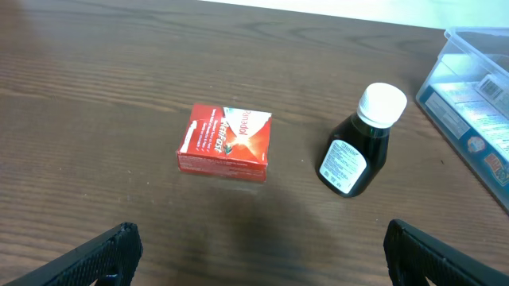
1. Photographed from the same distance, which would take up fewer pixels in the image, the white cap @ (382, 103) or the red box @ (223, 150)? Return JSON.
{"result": "the white cap"}
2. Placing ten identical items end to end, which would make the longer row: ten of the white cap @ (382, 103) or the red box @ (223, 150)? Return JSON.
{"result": "the red box"}
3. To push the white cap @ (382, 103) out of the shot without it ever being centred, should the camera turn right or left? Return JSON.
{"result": "left"}
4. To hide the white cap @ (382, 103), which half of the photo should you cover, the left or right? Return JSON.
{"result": "right"}
